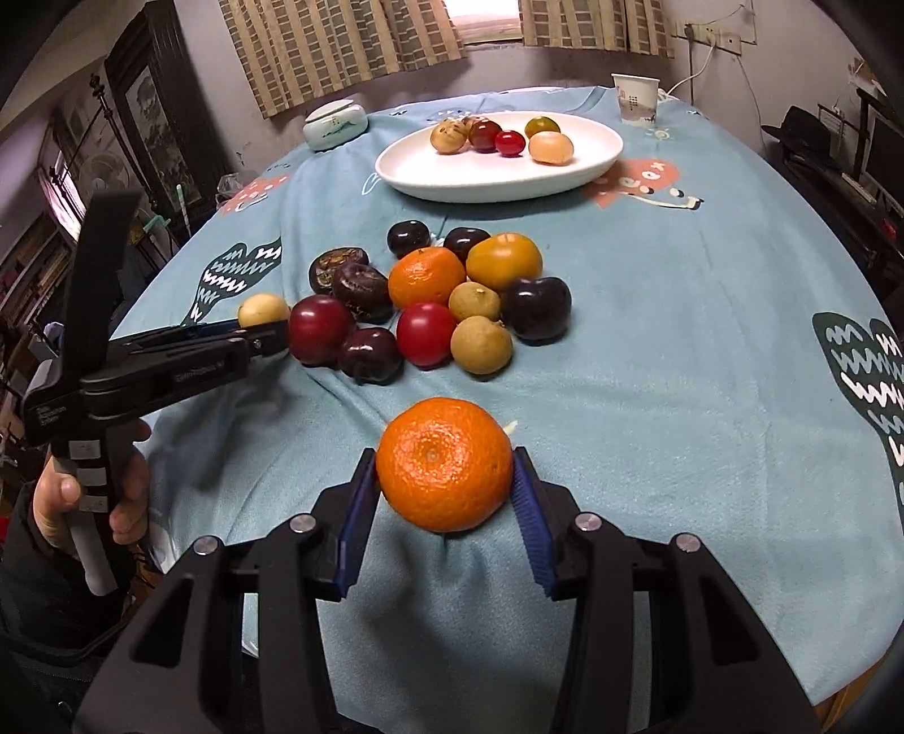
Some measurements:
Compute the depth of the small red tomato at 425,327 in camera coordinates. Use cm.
approx. 16.7 cm
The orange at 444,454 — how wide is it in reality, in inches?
approx. 1.7 in
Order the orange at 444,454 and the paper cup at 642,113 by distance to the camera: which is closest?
the orange
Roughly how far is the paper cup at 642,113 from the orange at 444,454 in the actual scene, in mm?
approx. 526 mm
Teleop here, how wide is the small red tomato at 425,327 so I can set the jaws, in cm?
approx. 2.8 cm
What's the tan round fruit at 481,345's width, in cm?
approx. 2.9 cm
